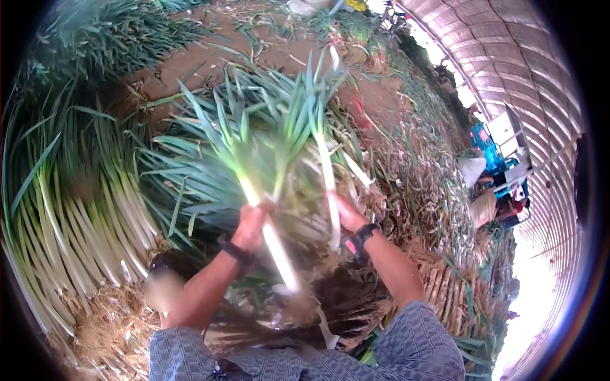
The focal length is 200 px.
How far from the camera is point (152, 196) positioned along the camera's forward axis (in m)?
0.660

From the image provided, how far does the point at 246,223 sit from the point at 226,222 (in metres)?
0.366

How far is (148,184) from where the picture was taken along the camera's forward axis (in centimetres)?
65.0

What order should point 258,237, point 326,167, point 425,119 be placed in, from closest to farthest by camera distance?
1. point 258,237
2. point 326,167
3. point 425,119

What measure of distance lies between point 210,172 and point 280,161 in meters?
0.266

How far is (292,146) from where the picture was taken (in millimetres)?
747

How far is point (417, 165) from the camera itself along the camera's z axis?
1555mm

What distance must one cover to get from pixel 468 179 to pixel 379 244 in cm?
315.8

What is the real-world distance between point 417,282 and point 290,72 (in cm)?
148.5

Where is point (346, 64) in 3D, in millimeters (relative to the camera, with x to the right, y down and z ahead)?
(539, -1171, 1618)

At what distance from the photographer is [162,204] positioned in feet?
2.201

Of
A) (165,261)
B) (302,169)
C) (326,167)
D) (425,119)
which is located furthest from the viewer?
(425,119)

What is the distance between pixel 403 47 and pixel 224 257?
13.261ft

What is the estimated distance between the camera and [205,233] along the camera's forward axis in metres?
0.704

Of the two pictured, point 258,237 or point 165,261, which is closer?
point 165,261

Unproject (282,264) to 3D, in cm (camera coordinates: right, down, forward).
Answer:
(-2.0, 16.0, 36.2)

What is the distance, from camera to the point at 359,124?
51.86 inches

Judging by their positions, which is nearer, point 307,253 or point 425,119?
point 307,253

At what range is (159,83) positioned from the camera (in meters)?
0.835

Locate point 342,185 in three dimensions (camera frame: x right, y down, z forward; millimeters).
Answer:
(206, 8, 786)

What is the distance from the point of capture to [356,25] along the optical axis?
1.593 m

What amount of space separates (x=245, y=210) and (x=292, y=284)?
0.605 feet
